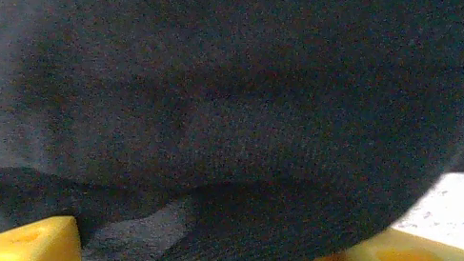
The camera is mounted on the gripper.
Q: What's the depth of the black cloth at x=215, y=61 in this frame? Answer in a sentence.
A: It's roughly 7.3 centimetres from the lens.
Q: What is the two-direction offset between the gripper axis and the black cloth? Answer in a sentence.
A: Move the gripper 0.5 centimetres right and 4.6 centimetres up.
